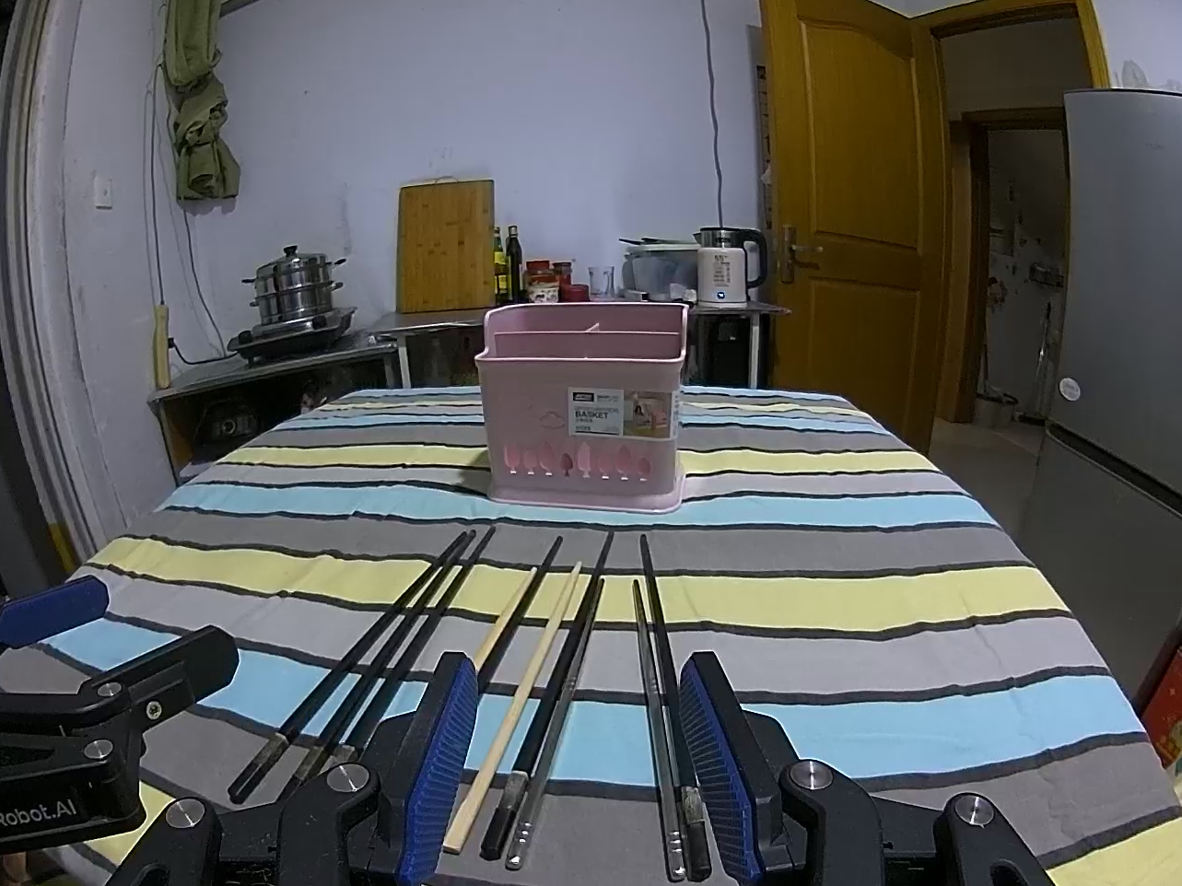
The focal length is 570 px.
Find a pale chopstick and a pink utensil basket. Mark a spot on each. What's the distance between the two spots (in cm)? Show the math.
Pale chopstick: at (477, 786), depth ~ 20.2 cm
Pink utensil basket: at (579, 383), depth ~ 37.2 cm
Offset across the image ~ 20.1 cm
Depth offset = 37.2 - 20.2 = 17.0 cm
Distance = sqrt(offset across the image**2 + depth offset**2) = sqrt(20.1**2 + 17.0**2) = 26.3 cm
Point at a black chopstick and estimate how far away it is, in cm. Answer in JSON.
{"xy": [288, 733], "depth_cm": 22.1}
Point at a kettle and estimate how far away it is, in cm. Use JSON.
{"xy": [723, 279], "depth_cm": 144.5}
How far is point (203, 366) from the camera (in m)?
1.428
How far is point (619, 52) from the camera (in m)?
1.435
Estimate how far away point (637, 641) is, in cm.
27.7
